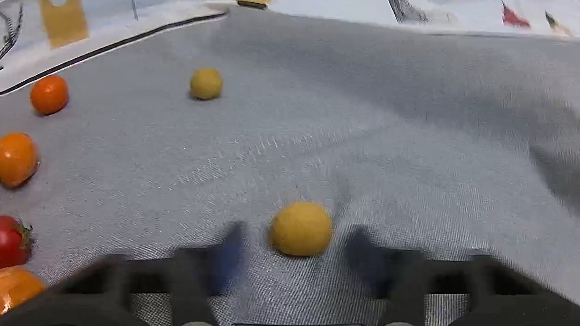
Question: What's the grasp width for the yellow-green fruit at <301, 228>? Give it in millimetres.
Answer: Close to 29mm.

Question: Which object has the greater depth, the yellow-green fruit at <301, 228> or the grey cloth at <525, 150>?
Answer: The farther one is the grey cloth.

